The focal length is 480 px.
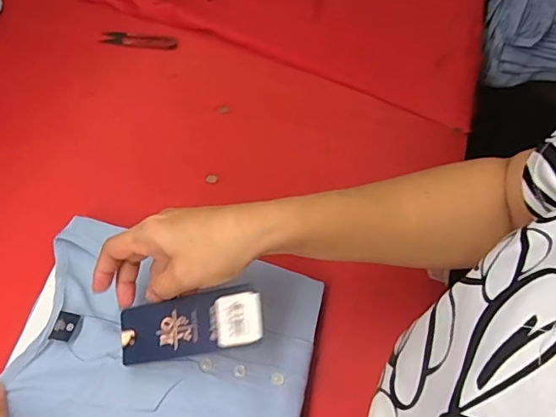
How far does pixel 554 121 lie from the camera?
794 mm

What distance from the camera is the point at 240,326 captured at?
34.1cm

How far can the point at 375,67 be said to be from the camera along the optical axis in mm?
619

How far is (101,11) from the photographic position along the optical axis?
649 millimetres

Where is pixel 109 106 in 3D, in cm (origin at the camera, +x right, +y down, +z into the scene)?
(-20.0, -12.1, 55.8)

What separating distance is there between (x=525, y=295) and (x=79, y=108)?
1.660 feet

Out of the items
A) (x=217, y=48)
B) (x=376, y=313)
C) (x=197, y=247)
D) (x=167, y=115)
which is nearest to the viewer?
(x=197, y=247)

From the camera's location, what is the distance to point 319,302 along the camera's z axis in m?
0.443

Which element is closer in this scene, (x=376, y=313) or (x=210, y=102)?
(x=376, y=313)

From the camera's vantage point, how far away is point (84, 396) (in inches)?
14.78

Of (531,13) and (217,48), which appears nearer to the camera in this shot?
(217,48)

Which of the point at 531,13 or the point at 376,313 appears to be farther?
the point at 531,13

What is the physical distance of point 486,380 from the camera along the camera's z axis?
246mm

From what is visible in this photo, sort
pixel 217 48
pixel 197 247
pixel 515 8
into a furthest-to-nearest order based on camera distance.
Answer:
1. pixel 515 8
2. pixel 217 48
3. pixel 197 247

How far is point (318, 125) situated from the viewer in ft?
1.847

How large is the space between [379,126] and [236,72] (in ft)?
0.615

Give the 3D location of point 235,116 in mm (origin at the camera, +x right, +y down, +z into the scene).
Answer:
(-52, -109, 570)

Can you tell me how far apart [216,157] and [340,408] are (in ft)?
0.937

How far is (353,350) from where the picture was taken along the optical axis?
0.436 meters

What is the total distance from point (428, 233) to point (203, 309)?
0.176 m

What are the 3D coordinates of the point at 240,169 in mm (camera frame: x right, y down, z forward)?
(-43, -43, 530)

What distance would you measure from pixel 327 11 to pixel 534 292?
1.697 ft

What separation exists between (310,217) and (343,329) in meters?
0.154
